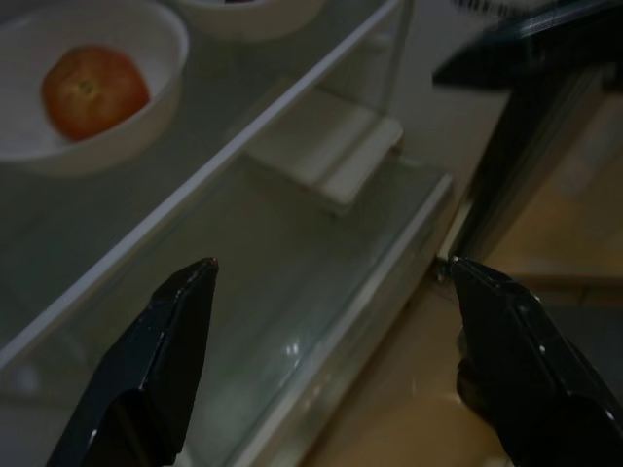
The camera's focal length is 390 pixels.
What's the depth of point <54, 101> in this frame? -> 23.1 centimeters
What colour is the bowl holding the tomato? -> White or off-white
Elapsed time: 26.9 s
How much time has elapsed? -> The elapsed time is 26.9 s.
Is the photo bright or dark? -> The photo is quite dark.
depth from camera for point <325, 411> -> 55.7 centimeters
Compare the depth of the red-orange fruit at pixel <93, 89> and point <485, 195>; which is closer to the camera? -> the red-orange fruit at pixel <93, 89>
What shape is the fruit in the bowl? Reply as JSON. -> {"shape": "round"}
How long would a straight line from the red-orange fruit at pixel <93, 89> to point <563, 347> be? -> 26.4 centimeters
